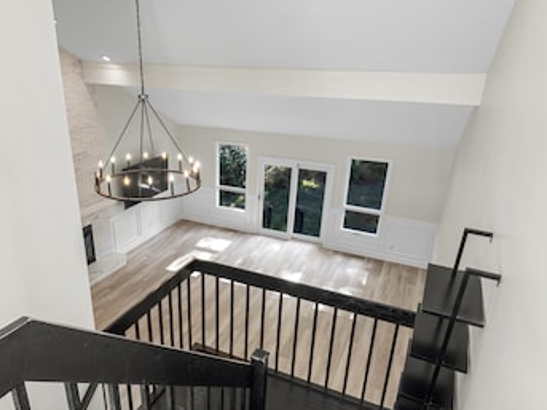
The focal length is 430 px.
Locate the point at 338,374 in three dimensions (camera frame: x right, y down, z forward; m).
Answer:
(0.72, 1.95, 4.89)

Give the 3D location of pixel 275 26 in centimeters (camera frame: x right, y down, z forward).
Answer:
(-2, -167, 417)

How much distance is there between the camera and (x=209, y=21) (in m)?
4.27

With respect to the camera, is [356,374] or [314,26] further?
[356,374]

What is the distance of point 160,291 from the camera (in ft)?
7.79

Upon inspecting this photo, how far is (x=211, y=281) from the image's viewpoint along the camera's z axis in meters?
6.54

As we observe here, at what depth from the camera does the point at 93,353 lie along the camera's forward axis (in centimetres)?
78

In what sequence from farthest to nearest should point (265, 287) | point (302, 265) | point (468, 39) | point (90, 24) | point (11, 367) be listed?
point (302, 265) → point (90, 24) → point (468, 39) → point (265, 287) → point (11, 367)

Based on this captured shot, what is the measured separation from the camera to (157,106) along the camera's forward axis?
784 cm

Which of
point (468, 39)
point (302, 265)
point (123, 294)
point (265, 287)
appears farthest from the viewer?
point (302, 265)

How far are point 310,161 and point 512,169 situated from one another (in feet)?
20.1

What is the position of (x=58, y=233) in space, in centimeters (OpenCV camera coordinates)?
(-90, 12, 167)

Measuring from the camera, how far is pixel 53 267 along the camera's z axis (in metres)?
1.66

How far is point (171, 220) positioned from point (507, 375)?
826 centimetres

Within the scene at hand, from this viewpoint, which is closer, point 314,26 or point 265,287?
point 265,287

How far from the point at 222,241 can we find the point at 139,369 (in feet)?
25.0

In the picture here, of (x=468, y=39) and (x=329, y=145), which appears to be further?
(x=329, y=145)

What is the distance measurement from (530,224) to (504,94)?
1733 millimetres

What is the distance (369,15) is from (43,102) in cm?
299

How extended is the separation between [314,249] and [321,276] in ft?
3.57

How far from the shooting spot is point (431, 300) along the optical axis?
237cm

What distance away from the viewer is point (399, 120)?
6.37m

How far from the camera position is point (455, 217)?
5.04 m
